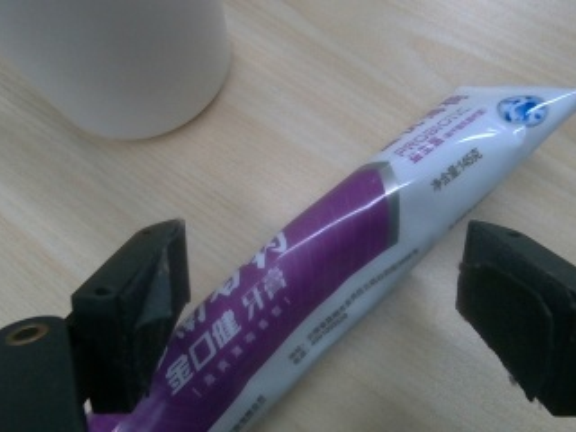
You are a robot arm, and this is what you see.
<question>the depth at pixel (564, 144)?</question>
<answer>13.9cm</answer>
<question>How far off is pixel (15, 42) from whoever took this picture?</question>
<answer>9.6cm</answer>
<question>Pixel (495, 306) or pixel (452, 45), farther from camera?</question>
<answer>Pixel (452, 45)</answer>
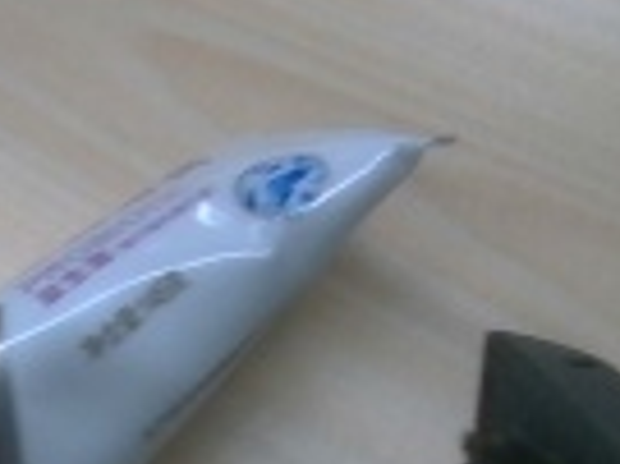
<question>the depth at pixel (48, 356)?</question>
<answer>10.9cm</answer>
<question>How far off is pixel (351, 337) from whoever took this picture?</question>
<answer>16.4cm</answer>
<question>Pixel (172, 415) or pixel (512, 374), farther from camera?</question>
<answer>Pixel (172, 415)</answer>
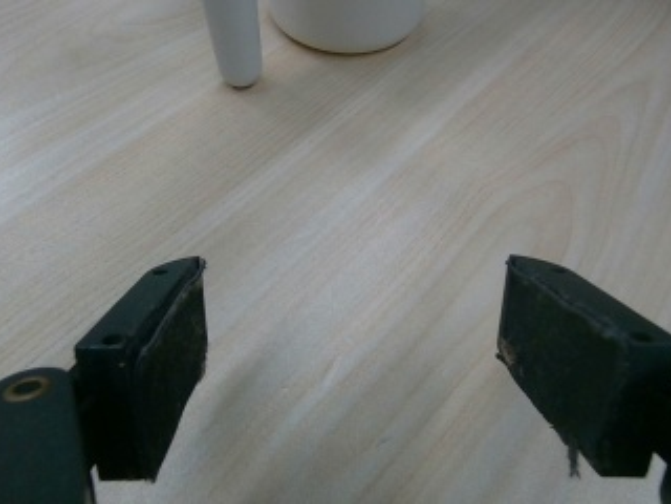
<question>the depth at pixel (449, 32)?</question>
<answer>21.3cm</answer>
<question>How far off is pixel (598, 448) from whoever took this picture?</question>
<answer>7.2cm</answer>
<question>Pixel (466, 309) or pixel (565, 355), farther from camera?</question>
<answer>Pixel (466, 309)</answer>
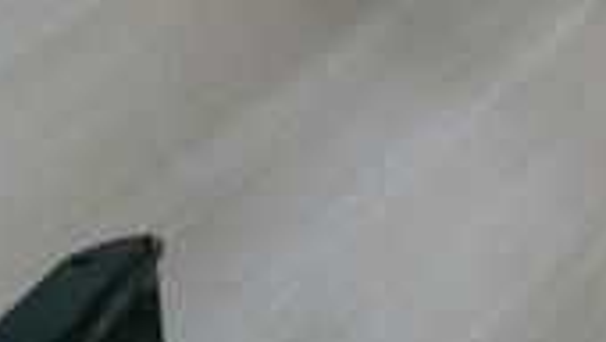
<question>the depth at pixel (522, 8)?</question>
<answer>17.0cm</answer>
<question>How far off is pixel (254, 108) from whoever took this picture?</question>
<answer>15.6cm</answer>
